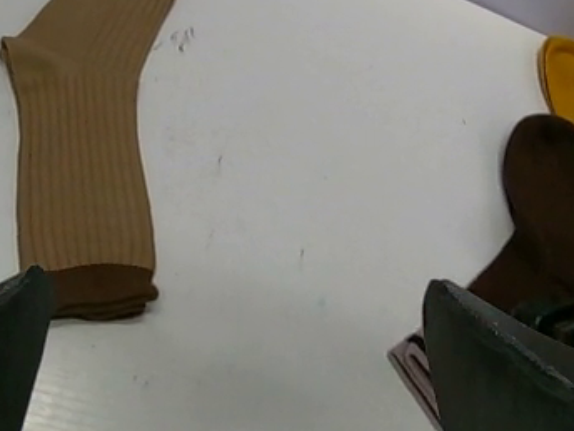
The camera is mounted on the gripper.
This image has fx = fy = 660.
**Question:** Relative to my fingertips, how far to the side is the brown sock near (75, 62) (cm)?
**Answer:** 12.4cm left

